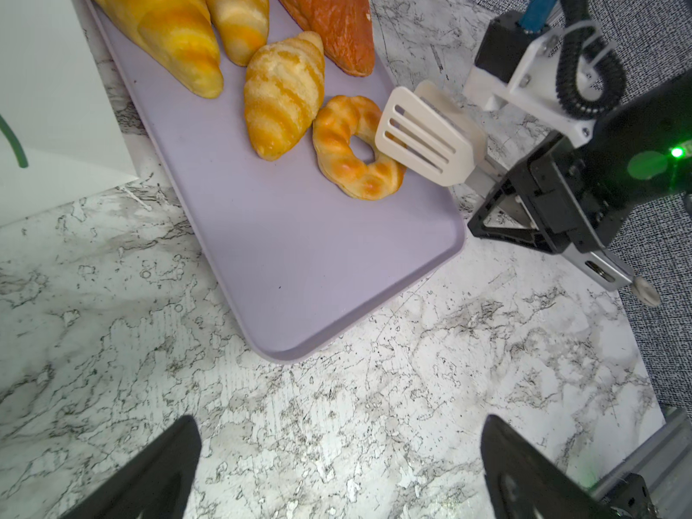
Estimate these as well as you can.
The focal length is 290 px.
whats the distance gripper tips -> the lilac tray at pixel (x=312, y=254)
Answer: 17.5 cm
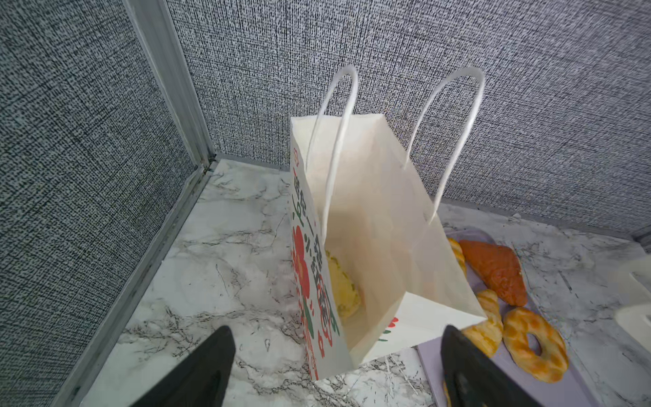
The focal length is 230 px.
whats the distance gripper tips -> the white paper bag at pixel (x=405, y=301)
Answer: 7.4 cm
